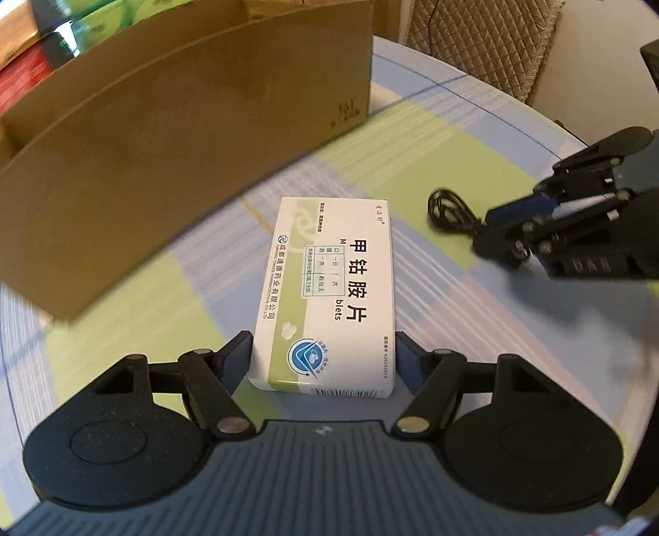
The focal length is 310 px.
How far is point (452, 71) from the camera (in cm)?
36.0
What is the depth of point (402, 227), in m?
0.22
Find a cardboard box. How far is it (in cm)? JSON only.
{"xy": [152, 129], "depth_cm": 14.4}
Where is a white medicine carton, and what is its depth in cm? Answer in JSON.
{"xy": [323, 335], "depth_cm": 14.6}
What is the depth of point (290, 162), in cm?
25.6
